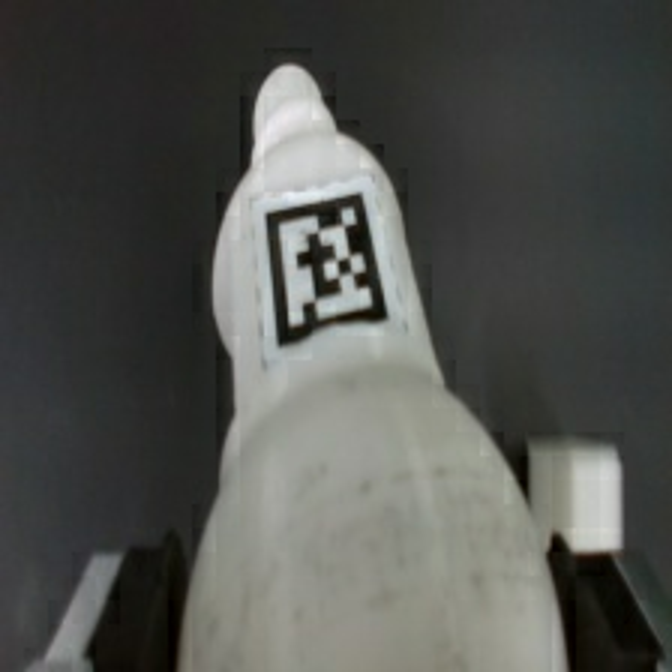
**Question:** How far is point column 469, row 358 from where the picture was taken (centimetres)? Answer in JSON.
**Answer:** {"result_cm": 20.9}

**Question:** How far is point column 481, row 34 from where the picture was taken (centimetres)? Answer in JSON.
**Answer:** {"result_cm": 21.3}

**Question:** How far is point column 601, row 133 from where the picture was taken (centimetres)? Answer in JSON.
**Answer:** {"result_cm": 22.4}

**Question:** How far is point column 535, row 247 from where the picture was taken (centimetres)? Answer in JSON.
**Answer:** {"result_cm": 21.6}

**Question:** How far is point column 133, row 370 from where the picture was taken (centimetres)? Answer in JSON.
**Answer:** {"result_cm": 18.1}

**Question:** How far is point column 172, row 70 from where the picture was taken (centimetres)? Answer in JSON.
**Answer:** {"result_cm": 18.6}

